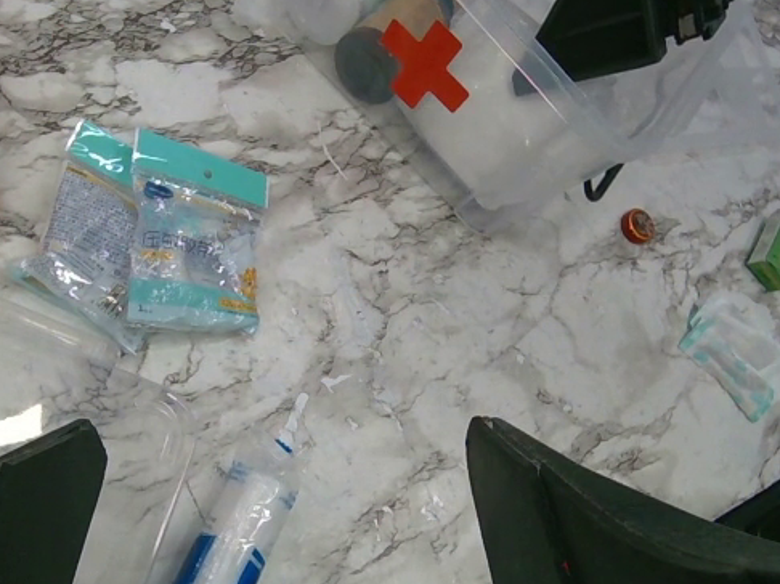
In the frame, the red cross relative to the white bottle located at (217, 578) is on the right.
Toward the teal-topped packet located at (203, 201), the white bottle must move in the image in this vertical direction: up.
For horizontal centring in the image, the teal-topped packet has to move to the right.
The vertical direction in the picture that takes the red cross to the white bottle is down.
